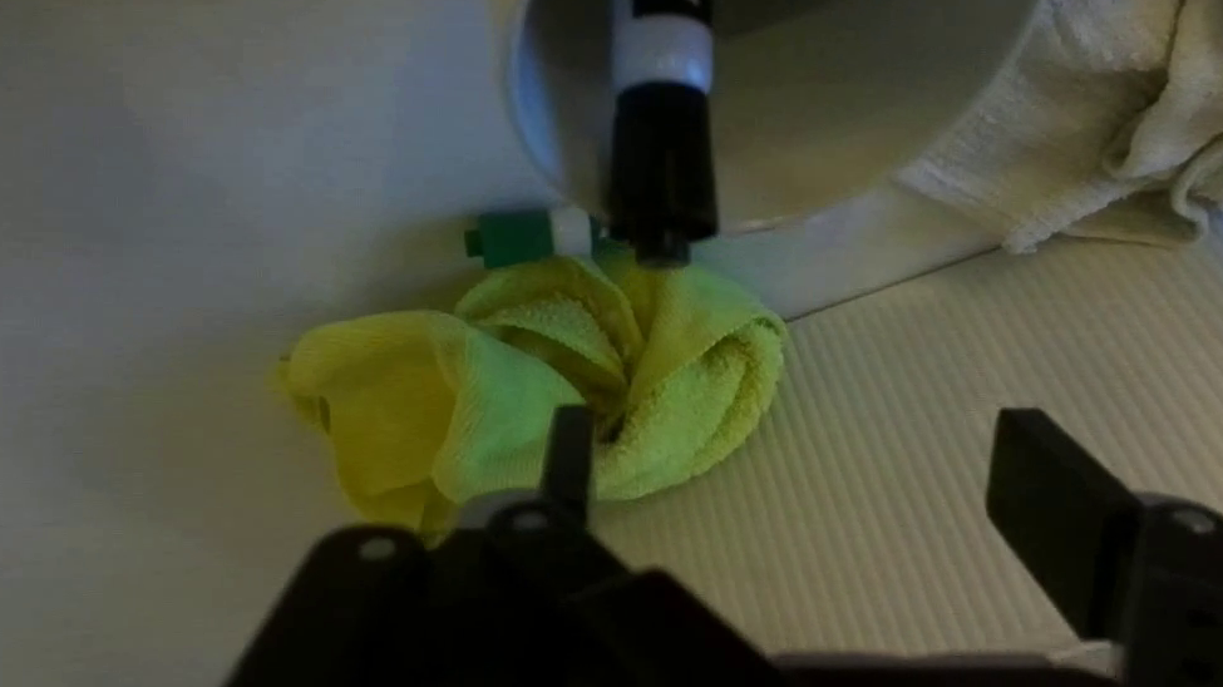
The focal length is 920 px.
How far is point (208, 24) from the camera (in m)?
0.227
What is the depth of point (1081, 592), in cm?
13.3
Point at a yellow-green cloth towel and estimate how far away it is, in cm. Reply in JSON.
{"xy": [432, 388], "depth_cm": 30.3}
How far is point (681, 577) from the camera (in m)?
0.354
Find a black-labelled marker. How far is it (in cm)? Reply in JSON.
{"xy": [660, 171], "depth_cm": 13.9}
